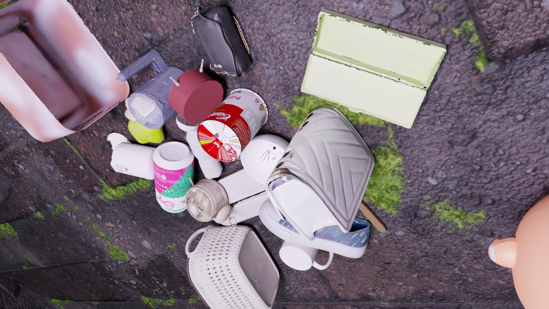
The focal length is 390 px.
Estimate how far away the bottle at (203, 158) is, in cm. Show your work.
Edges: (193, 130), (216, 178)
True span ~ 11.4 cm
Apparent span = sqrt((216 - 193)**2 + (178 - 130)**2) = 53 px
Distance from the camera = focal length * true span / apparent span = 390 * 11.4 / 53 = 83.9 cm
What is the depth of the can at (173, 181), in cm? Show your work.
Edges: (173, 141), (173, 212)
True span ~ 16.4 cm
Apparent span = 212 - 141 = 71 px
Distance from the camera = focal length * true span / apparent span = 390 * 16.4 / 71 = 90.1 cm
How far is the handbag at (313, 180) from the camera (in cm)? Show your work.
Edges: (353, 126), (293, 227)
True span ~ 19.1 cm
Apparent span = sqrt((353 - 293)**2 + (227 - 126)**2) = 117 px
Distance from the camera = focal length * true span / apparent span = 390 * 19.1 / 117 = 63.7 cm
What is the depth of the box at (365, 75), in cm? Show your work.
Edges: (311, 50), (430, 86)
True span ~ 18.8 cm
Apparent span = sqrt((430 - 311)**2 + (86 - 50)**2) = 124 px
Distance from the camera = focal length * true span / apparent span = 390 * 18.8 / 124 = 59.1 cm
